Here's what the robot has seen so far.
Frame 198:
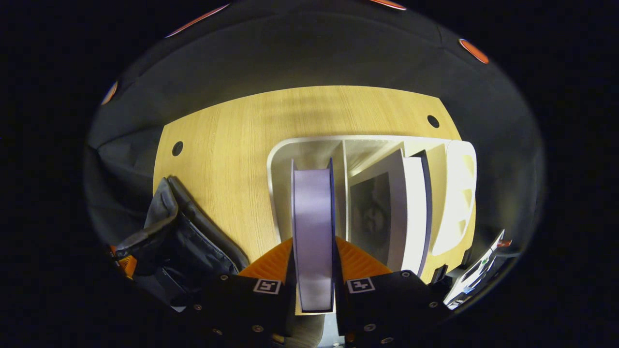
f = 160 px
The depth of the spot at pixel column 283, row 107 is 36.8 centimetres.
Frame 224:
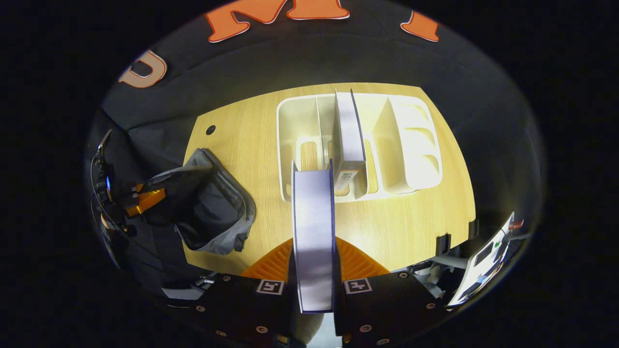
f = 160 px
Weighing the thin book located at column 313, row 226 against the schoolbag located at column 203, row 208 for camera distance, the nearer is the thin book.
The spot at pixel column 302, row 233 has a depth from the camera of 13.0 centimetres.
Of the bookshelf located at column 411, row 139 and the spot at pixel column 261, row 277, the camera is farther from the bookshelf located at column 411, row 139.
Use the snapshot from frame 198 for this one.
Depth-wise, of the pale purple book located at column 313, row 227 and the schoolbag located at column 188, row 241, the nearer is the pale purple book.
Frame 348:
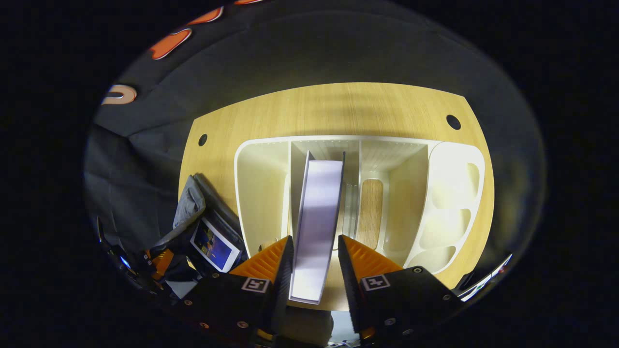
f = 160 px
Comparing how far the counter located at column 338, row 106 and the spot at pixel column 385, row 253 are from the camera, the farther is the counter located at column 338, row 106.
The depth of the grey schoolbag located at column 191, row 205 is 37.0 centimetres.
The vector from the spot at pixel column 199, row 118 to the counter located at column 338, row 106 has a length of 60.9 centimetres.
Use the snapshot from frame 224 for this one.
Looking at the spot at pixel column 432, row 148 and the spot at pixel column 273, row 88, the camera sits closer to the spot at pixel column 432, row 148.
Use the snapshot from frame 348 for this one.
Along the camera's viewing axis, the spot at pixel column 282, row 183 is 34.6 centimetres out.
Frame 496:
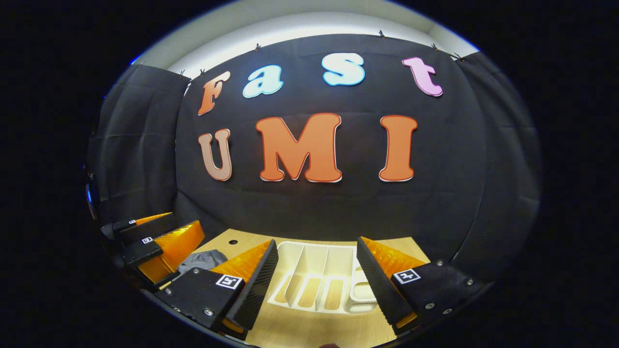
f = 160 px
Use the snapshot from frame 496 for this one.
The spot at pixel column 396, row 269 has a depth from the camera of 7.5 centimetres.
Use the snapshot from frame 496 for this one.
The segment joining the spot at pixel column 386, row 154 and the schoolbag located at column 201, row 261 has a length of 84.3 centimetres.
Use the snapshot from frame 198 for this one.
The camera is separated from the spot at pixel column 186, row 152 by 35.4 centimetres.
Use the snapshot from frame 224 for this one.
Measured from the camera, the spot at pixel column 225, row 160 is 49.5 centimetres away.
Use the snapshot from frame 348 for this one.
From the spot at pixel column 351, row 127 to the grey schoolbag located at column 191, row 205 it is 51.9 centimetres.
